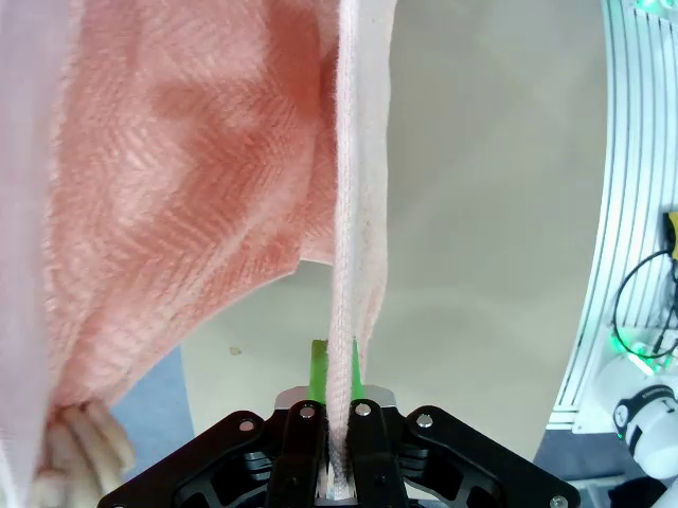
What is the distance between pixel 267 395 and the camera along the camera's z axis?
1.869ft

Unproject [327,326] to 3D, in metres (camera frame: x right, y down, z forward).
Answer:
(-0.014, 0.091, 0.520)

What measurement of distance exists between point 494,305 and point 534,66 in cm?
31.2

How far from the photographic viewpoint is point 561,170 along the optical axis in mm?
413

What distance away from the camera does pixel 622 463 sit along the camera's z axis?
149.2 cm

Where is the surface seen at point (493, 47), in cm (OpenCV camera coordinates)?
(19.0, -26.0, 39.3)

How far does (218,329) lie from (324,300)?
0.177 meters

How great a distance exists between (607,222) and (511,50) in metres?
0.346

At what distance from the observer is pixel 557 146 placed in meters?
0.407

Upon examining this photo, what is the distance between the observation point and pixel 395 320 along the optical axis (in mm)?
501

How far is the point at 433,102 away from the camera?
425 millimetres

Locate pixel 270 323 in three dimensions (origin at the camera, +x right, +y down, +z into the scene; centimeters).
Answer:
(-9.6, 9.0, 53.6)

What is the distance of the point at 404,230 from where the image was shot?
18.52 inches

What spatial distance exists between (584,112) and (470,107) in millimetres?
153

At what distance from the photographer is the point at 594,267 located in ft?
1.837

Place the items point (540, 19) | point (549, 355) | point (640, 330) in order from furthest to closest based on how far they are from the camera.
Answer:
point (640, 330)
point (549, 355)
point (540, 19)

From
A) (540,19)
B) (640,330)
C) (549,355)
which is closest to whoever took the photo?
(540,19)

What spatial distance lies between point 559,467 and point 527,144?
75.55 inches

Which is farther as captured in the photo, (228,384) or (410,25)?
(228,384)

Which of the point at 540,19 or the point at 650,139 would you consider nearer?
the point at 540,19

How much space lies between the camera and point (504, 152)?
42.4 centimetres

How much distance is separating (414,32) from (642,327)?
0.652 meters

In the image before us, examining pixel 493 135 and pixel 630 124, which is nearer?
pixel 493 135
